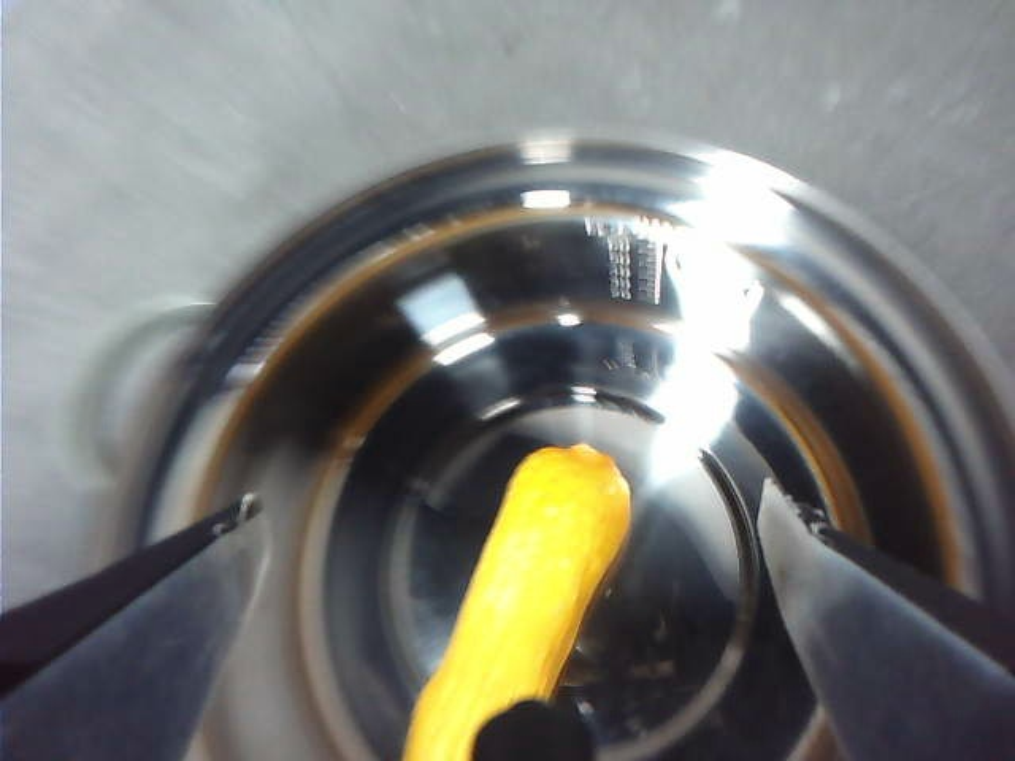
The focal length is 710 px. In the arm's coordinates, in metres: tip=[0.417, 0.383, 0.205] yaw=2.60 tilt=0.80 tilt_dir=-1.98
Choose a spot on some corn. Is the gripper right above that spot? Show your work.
Corn: pixel (532, 595)
Going straight down, the gripper lands at: (555, 581)
Error right in the image ≈ -0.007 m
Error up in the image ≈ -0.004 m
Image right, in the arm's axes = (cos(yaw), sin(yaw)) = (cos(2.60), sin(2.60)) = (-0.857, 0.516)
Image up, in the arm's axes = (-sin(yaw), cos(yaw)) = (-0.516, -0.857)
Move = error right × image right + error up × image up = -0.007 × (-0.857, 0.516) + (-0.004) × (-0.516, -0.857) = (0.008, 0.000) m
New position = tip + move = (0.417, 0.383) + (0.008, 0.000) = (0.425, 0.383) m
Length of the move = √(0.008² + 0.000²) = 0.008 m
Lined up (within 0.02 m)? 0.008 < 0.02, so yes
